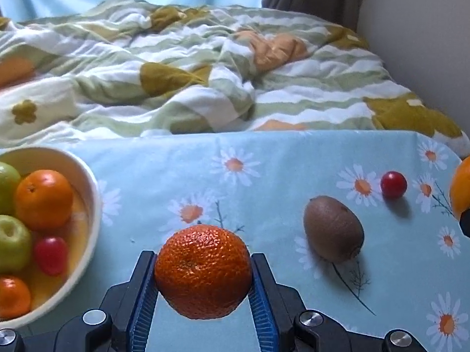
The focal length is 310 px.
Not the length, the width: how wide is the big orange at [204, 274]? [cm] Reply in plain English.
A gripper closing on the big orange at [204, 274] needs an opening of about 3.4cm.

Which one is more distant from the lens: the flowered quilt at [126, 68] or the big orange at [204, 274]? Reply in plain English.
Comparing the big orange at [204, 274] and the flowered quilt at [126, 68], the more distant object is the flowered quilt.

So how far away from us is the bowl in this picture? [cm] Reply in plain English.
As far as I can tell, the bowl is 29.3cm from the camera.

